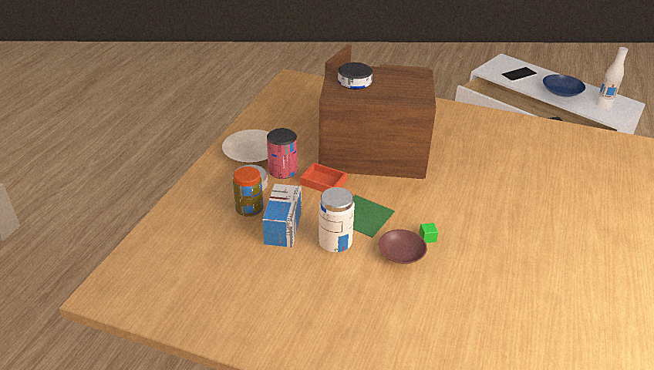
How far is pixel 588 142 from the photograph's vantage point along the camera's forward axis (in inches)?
65.16

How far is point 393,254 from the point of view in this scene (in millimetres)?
1281

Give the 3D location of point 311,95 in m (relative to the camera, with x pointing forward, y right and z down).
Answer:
(1.834, -0.049, -0.279)

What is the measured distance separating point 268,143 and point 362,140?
0.757 feet

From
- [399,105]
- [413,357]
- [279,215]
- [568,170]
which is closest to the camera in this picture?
[413,357]

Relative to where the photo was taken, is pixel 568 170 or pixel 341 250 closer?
pixel 341 250

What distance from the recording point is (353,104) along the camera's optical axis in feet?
4.565

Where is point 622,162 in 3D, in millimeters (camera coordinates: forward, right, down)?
(1581, 792, -61)

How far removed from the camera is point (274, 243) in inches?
51.08

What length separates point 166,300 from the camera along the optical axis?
117.2cm

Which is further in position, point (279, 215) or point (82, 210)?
point (82, 210)

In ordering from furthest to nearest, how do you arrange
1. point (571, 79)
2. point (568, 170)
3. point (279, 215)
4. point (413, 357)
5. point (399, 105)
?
point (571, 79) > point (568, 170) > point (399, 105) > point (279, 215) > point (413, 357)

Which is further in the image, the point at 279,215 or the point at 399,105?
the point at 399,105

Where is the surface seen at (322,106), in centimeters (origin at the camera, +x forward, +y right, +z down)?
(140.4, -1.0, -18.6)

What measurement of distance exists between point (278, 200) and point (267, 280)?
0.188 metres

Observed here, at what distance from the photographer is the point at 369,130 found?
143.1 centimetres

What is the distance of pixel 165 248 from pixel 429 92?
72.1 cm

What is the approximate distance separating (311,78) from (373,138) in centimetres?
55.7

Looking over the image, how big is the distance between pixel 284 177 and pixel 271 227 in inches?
9.60

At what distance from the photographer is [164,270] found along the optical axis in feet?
4.051

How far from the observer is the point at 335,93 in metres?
1.429

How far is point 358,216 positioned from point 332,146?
0.667 ft

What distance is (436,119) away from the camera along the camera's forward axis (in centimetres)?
173.7
